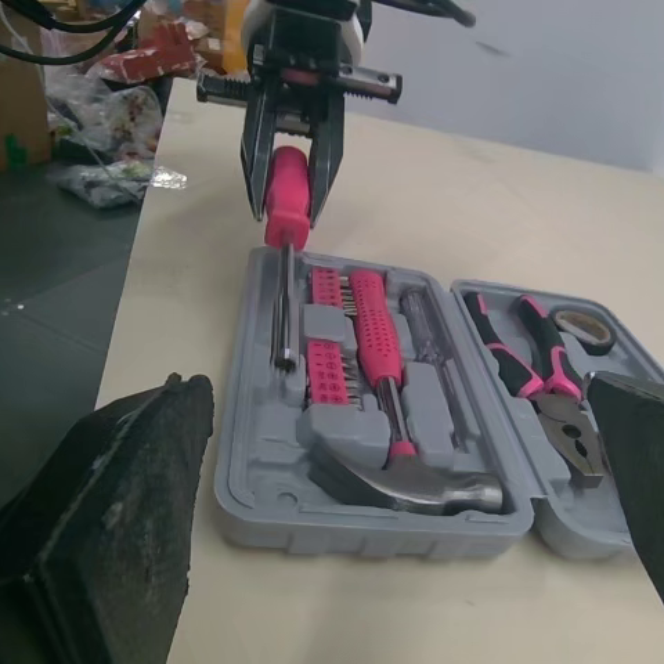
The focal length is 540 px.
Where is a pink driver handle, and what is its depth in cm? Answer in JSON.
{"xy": [287, 204], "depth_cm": 25.1}
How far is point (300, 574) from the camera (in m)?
0.181
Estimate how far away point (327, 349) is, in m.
0.259
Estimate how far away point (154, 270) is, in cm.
31.6
